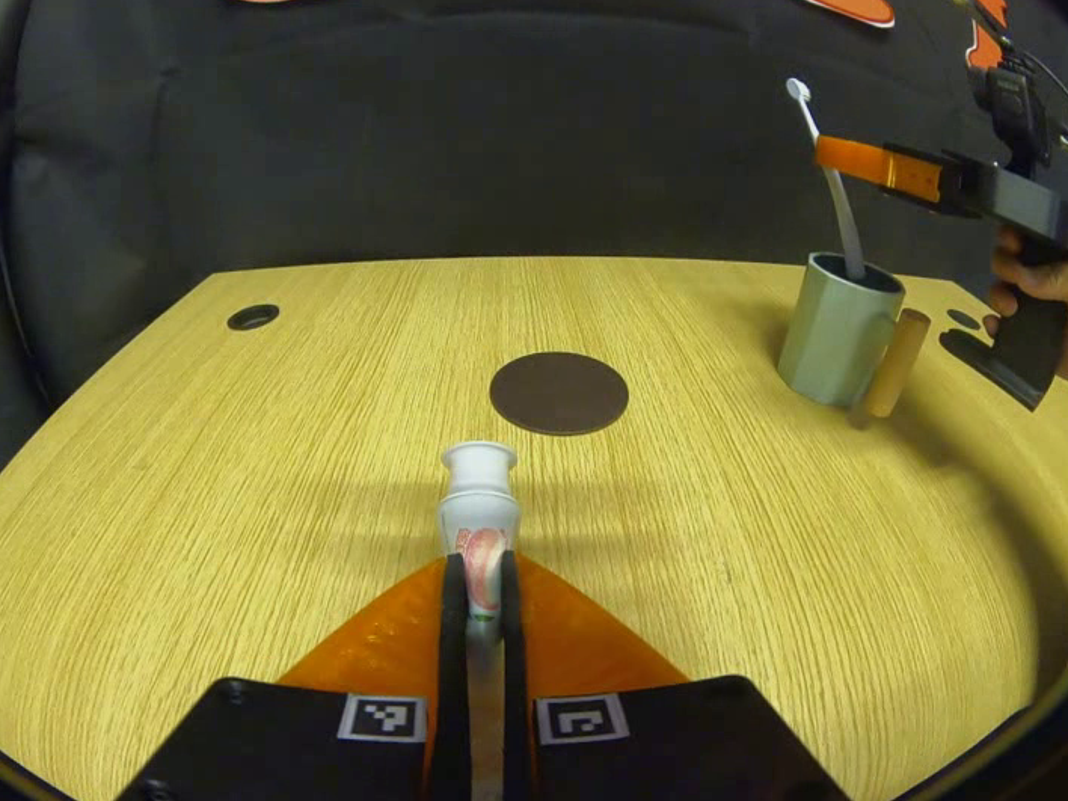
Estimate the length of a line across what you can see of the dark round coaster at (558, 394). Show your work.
True size: about 10.3 cm
Edge pixels: (489, 394), (628, 394)
Apparent size = 628 - 489 = 139 px
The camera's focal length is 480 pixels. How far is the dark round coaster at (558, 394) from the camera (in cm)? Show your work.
Depth = focal length * true size / apparent size = 480 * 10.3 / 139 = 35.6 cm
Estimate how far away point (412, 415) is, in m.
0.336
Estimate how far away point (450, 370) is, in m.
0.383
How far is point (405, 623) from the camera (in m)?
0.103
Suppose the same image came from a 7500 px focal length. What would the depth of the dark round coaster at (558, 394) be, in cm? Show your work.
Depth = focal length * true size / apparent size = 7500 * 10.3 / 139 = 555.8 cm
